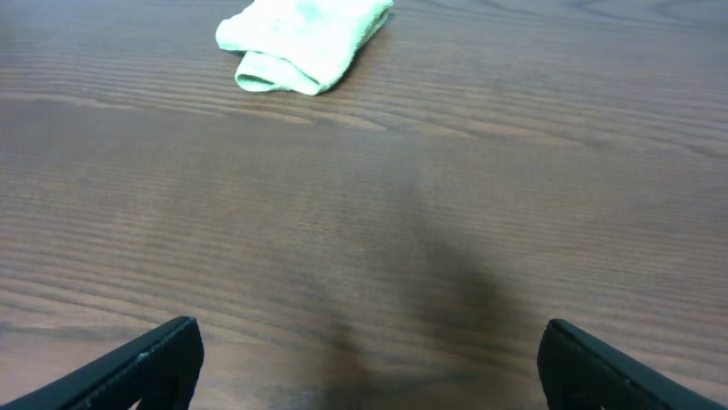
Prompt: Depth reading at the spot at <108, 231>? Give it in centimetres.
Response: 24.4 cm

Prompt: Please give distance of the spot at <451, 216> from the spot at <606, 251>. Give it in centimetres.
Response: 9.9 cm

Prompt: Range to the spot at <451, 216>? Give it in centimetres.
Response: 24.9 cm

Prompt: 40 cm — is the spot at <251, 228> closer than that to the camera?
Response: yep

Prompt: How far does the camera sit from the spot at <26, 347>? Give it in centimetres.
Response: 19.9 cm

Prompt: Give me the depth of the spot at <345, 289>. Give it in centimetres.
Response: 21.8 cm

Prompt: Estimate depth: the spot at <220, 71>. Give it in centimetres.
Response: 35.3 cm

Prompt: At what distance from the camera does the spot at <606, 251> appear? Give it in centimetres.
Response: 23.2 cm

